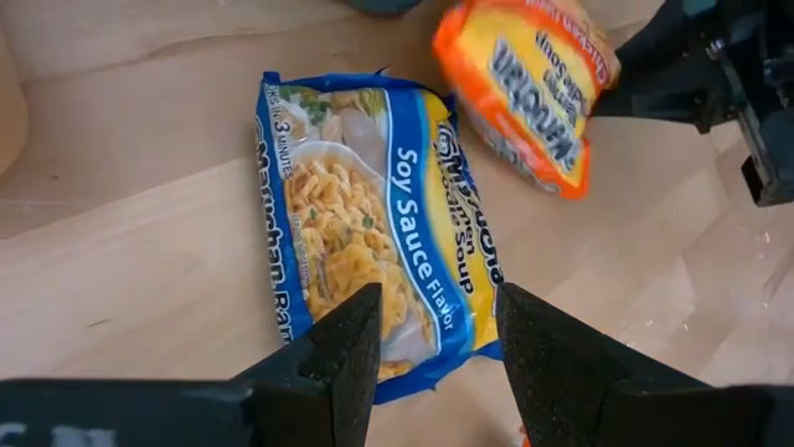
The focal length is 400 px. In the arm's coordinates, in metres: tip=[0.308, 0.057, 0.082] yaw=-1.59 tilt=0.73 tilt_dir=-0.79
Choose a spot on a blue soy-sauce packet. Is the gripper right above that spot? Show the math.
Blue soy-sauce packet: at (371, 236)
Where the gripper would land: (322, 294)
Error right in the image ≈ 0.003 m
Error up in the image ≈ 0.022 m
Image right, in the arm's axes = (cos(yaw), sin(yaw)) = (cos(-1.59), sin(-1.59)) = (-0.019, -1.000)
Image up, in the arm's axes = (-sin(yaw), cos(yaw)) = (1.000, -0.019)
Move = error right × image right + error up × image up = 0.003 × (-0.019, -1.000) + 0.022 × (1.000, -0.019) = (0.022, -0.003) m
Target = tip + move = (0.308, 0.057) + (0.022, -0.003) = (0.330, 0.054) m
Length of the move = √(0.022² + (-0.003)²) = 0.022 m
Lined up (within 0.02 m)? 0.022 ≥ 0.02, so no
